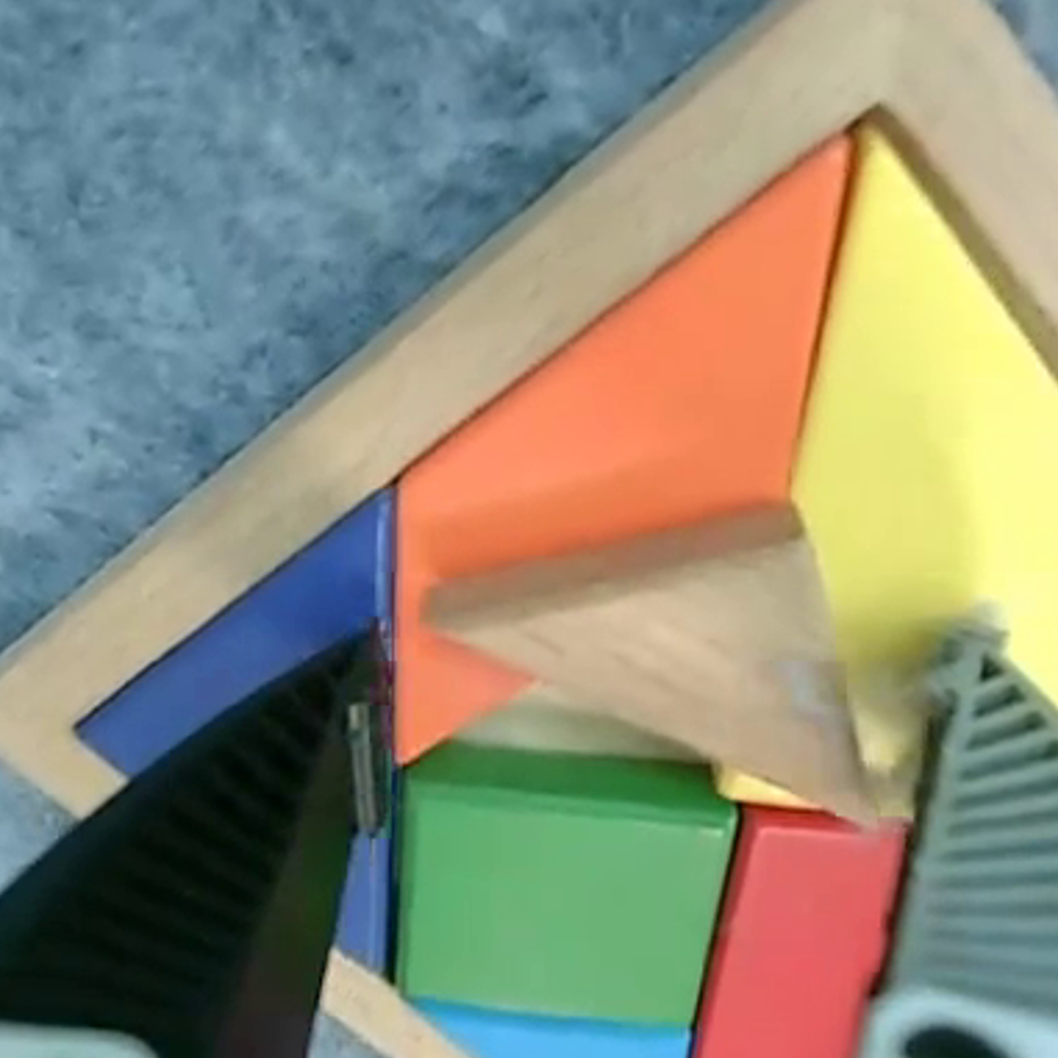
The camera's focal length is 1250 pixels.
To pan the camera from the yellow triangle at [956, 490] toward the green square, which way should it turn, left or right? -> left
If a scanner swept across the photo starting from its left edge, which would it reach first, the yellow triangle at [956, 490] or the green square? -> the green square
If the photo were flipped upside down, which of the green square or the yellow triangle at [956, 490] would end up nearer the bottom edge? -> the yellow triangle
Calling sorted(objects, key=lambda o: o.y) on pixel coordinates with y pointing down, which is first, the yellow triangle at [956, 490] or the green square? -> the yellow triangle
